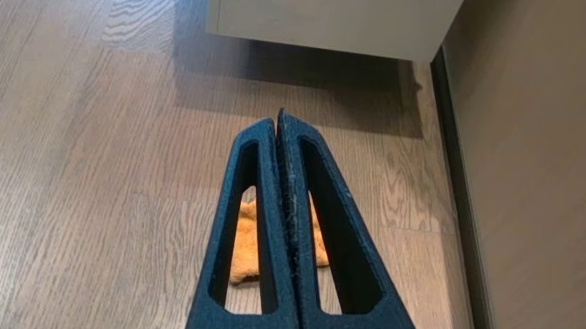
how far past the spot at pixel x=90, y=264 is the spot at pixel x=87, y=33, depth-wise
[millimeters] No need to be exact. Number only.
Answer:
261
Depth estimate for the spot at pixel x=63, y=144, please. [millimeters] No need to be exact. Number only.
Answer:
865
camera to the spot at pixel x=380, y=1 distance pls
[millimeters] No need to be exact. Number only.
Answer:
865
